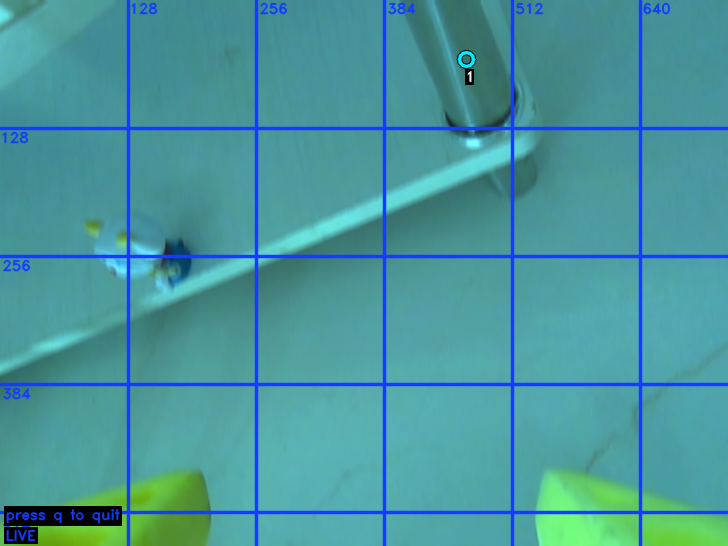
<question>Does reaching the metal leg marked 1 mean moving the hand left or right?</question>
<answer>Hmm, right.</answer>
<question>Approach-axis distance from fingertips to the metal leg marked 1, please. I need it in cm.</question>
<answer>Around 10.7 cm forward.</answer>
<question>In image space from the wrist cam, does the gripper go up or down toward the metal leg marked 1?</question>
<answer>Up from the camera's view.</answer>
